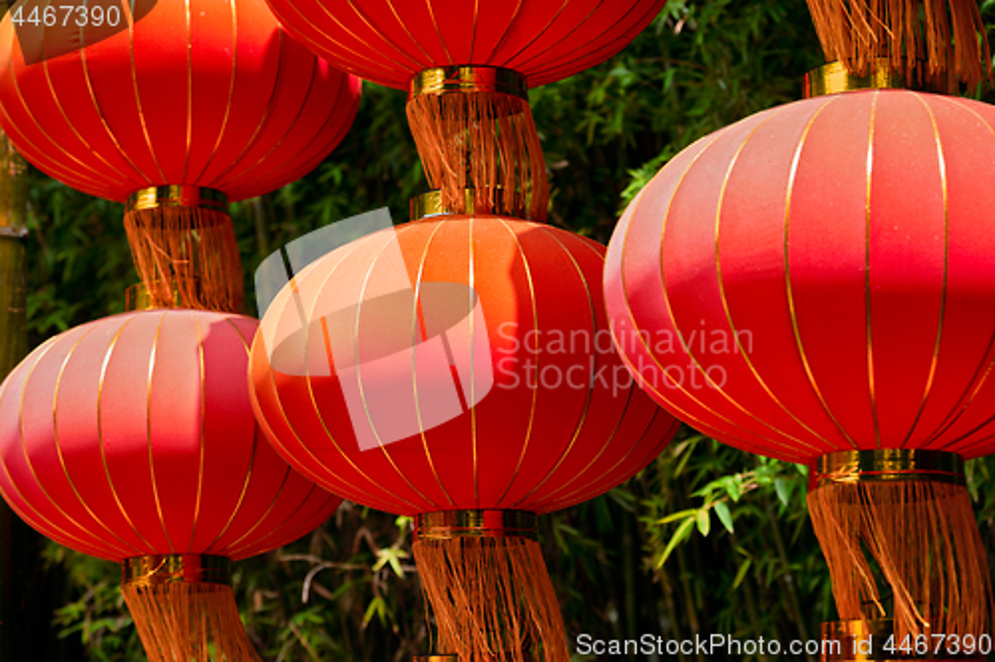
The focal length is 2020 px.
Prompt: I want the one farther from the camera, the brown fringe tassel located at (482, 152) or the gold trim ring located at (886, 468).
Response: the brown fringe tassel

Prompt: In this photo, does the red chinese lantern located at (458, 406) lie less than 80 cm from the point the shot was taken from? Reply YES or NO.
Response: NO

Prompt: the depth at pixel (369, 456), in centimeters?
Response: 178.2 cm

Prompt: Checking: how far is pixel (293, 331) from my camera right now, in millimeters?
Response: 1804 mm

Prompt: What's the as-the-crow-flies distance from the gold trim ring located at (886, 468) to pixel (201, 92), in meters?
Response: 0.852 m

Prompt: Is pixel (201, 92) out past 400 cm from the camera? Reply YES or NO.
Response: NO

